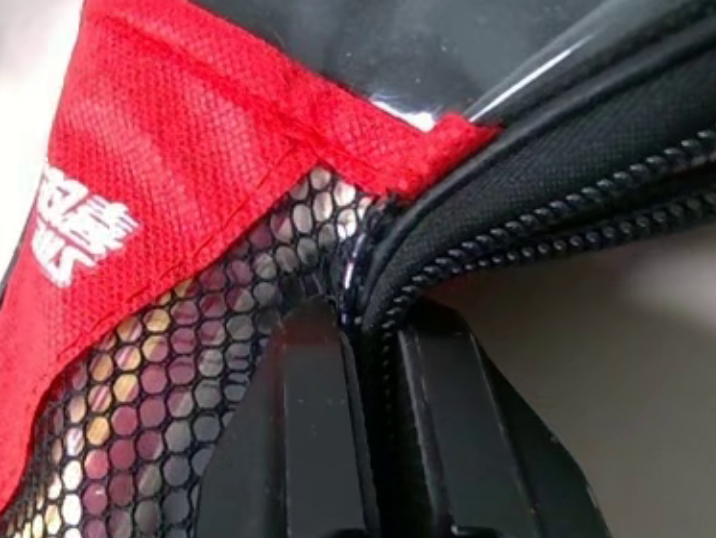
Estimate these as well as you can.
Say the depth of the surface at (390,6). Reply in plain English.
I'd estimate 0.098 m.
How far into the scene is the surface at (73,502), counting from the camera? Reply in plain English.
0.103 m.
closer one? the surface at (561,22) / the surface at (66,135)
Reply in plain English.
That would be the surface at (561,22).
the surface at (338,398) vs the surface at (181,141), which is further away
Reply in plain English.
The surface at (181,141) is farther.
